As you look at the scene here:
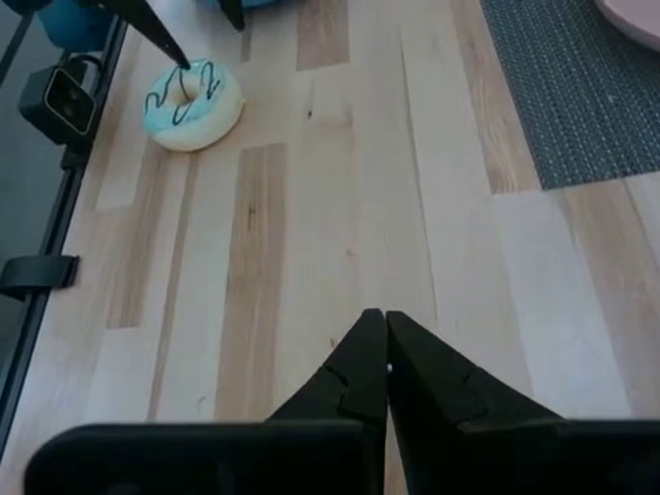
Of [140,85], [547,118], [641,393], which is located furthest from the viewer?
[140,85]

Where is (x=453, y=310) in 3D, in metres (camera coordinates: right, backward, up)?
(0.071, -0.255, -0.036)

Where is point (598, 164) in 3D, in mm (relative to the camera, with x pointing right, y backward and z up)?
(169, -275, 52)

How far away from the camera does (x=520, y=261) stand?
0.259m

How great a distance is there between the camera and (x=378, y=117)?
33.4cm

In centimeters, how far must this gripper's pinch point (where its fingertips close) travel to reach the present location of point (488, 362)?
15.4

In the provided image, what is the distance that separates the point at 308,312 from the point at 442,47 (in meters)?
0.236

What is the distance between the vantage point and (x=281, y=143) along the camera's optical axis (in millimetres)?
345

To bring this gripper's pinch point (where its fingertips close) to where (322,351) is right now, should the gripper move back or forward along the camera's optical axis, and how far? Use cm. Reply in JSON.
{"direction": "forward", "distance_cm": 15.4}

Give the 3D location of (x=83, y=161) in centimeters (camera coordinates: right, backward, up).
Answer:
(-21.1, -38.5, 7.3)

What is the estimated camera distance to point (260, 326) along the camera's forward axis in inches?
11.01

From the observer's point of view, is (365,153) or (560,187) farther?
(365,153)

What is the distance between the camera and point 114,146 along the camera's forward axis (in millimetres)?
389

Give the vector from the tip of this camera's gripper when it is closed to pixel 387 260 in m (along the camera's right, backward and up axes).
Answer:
(0.023, -0.171, 0.011)

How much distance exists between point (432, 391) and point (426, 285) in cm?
20.4

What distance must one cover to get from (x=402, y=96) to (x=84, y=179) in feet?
0.889

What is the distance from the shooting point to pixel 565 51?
320 mm

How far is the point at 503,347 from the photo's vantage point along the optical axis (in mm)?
240

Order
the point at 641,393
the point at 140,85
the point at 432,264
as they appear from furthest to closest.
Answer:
the point at 140,85 > the point at 432,264 > the point at 641,393

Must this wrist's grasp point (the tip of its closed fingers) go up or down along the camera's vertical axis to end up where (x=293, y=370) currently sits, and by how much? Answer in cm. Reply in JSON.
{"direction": "down", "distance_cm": 5.3}

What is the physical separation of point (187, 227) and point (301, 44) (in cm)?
19.2

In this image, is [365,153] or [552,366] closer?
[552,366]

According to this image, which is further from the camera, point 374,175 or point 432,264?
point 374,175

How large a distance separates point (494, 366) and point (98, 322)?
0.850 feet

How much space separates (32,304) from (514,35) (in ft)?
1.363

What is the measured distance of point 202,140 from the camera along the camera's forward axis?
1.150 feet

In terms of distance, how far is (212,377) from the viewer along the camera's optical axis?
0.892ft
